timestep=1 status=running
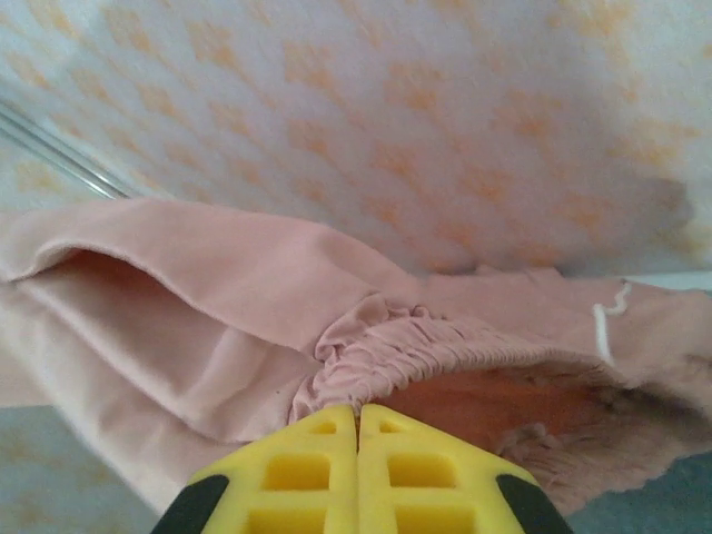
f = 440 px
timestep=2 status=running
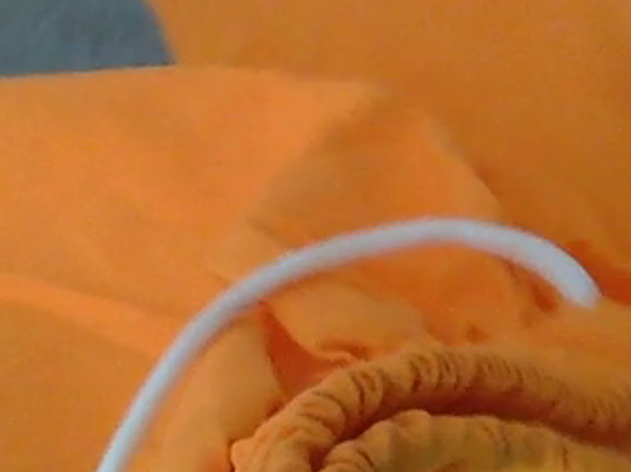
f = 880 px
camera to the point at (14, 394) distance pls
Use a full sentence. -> The camera sees the point at (14, 394) at a depth of 29.3 centimeters.
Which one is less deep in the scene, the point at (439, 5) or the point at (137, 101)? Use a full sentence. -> Of the point at (439, 5) and the point at (137, 101), the shallower in depth is the point at (137, 101).
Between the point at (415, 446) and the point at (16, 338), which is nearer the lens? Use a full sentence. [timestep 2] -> Of the point at (415, 446) and the point at (16, 338), the one nearer the lens is the point at (415, 446).
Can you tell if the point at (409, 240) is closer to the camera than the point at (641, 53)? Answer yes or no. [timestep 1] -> no
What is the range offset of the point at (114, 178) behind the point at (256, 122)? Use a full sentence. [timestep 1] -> Seen from the camera, the point at (114, 178) lies further off than the point at (256, 122) by about 24.1 centimeters.
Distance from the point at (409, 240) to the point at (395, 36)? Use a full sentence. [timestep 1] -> Measured point to point, the point at (395, 36) and the point at (409, 240) are 28.5 centimeters apart.
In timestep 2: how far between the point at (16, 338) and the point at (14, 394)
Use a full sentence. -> The straight-line distance between the point at (16, 338) and the point at (14, 394) is 1.9 centimeters.
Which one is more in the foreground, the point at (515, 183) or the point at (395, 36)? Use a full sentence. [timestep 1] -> Of the point at (515, 183) and the point at (395, 36), the one in front from the camera's view is the point at (395, 36).
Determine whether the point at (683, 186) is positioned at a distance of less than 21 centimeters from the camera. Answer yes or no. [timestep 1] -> no
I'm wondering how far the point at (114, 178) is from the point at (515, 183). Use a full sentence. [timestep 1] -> A string stretched from the point at (515, 183) to the point at (114, 178) would measure 63.1 centimeters.
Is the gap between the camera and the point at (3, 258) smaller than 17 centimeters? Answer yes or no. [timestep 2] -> no
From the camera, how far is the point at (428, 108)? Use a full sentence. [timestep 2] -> The point at (428, 108) lies at roughly 35.0 centimeters from the camera.
